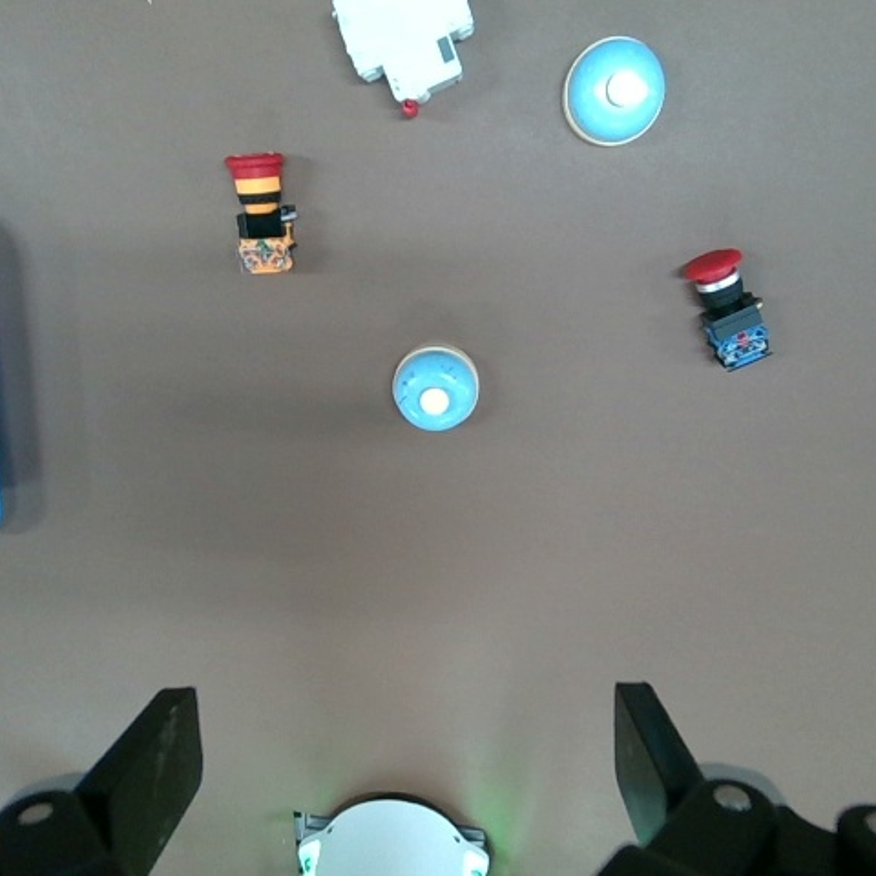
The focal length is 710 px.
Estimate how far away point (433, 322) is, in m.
0.514
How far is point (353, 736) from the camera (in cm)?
65.2
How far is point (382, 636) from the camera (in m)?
0.612
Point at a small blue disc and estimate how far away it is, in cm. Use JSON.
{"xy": [435, 384], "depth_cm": 49.2}
